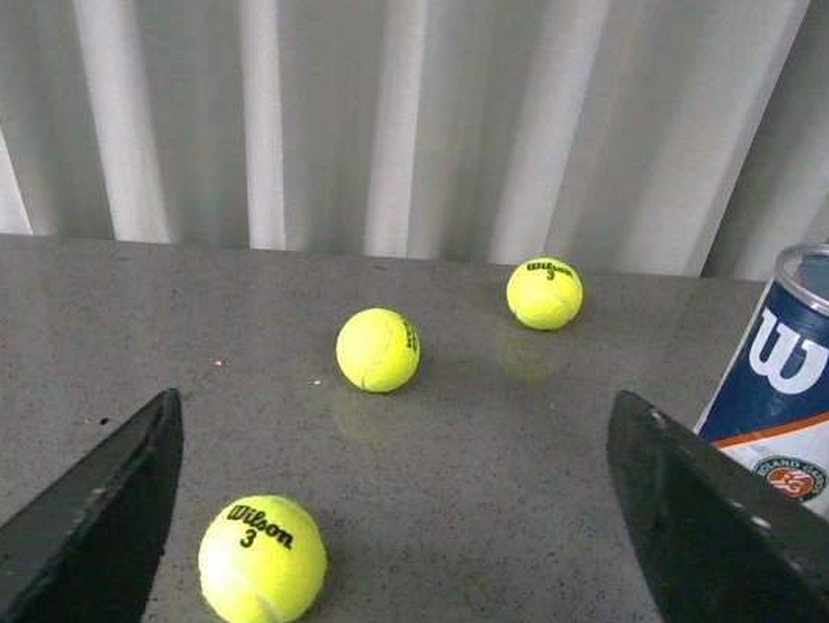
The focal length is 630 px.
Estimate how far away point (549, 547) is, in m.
0.39
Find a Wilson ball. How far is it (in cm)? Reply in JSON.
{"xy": [261, 562], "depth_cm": 31.3}
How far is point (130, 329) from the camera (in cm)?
57.2
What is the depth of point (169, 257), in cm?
69.5
